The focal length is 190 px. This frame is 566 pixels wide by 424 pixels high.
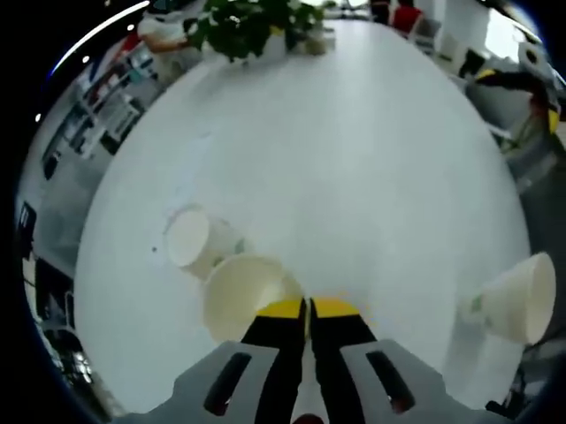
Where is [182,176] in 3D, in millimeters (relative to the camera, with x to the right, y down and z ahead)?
(-209, -72, 274)

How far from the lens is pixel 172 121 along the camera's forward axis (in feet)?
1.28

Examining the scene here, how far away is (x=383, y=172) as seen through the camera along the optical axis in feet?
0.71

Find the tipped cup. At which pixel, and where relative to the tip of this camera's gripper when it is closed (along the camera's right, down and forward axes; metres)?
(196, 240), offset (-0.075, -0.033, -0.002)

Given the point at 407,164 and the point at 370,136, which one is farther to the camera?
the point at 370,136

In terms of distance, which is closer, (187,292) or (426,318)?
(426,318)

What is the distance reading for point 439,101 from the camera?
0.27m

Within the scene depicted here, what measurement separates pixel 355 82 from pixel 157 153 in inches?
18.89

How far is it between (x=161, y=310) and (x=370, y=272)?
0.28m

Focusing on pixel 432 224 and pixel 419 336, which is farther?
pixel 432 224

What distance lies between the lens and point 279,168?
0.796ft

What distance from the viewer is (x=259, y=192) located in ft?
0.76

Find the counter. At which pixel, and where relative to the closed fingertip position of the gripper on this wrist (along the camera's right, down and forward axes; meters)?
(354, 159), offset (0.070, -0.126, 0.108)

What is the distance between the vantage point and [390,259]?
0.18 meters

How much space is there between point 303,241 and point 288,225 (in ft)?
0.08

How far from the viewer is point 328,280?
0.585ft

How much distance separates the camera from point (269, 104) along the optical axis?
0.32 metres

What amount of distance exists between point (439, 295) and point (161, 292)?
1.150 ft

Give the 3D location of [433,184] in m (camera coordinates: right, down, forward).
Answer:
(0.172, -0.043, 0.201)
